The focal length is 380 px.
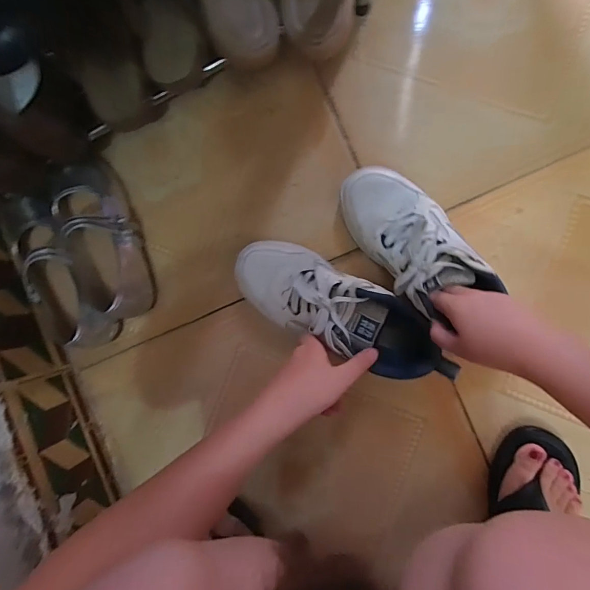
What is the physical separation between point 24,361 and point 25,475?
0.134 m

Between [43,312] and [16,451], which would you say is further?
[43,312]

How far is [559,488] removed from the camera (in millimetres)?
446

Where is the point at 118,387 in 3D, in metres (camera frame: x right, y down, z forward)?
(-0.254, 0.133, 0.586)

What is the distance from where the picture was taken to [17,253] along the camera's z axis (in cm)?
55.0

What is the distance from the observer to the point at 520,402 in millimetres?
493

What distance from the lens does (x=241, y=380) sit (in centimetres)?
54.6

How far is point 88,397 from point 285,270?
0.348 meters

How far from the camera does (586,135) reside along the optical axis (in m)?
0.454

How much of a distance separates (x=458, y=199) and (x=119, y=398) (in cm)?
55.9

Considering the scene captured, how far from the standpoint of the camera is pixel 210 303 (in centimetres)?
58.6

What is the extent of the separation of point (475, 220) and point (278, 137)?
0.292 meters

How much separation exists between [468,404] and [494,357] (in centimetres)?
20.1

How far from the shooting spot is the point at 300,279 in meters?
0.458

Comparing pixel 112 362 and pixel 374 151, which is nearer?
pixel 374 151

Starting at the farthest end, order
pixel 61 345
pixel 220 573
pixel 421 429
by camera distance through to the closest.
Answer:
1. pixel 61 345
2. pixel 421 429
3. pixel 220 573

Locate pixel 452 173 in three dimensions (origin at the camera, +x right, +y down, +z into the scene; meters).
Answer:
(0.218, -0.167, 0.502)

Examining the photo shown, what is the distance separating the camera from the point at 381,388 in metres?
0.515

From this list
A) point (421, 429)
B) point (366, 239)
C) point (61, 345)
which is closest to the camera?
point (366, 239)

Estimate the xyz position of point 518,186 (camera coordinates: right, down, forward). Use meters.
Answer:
(0.296, -0.144, 0.478)

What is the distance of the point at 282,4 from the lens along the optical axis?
426mm

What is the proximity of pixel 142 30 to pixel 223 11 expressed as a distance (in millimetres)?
100
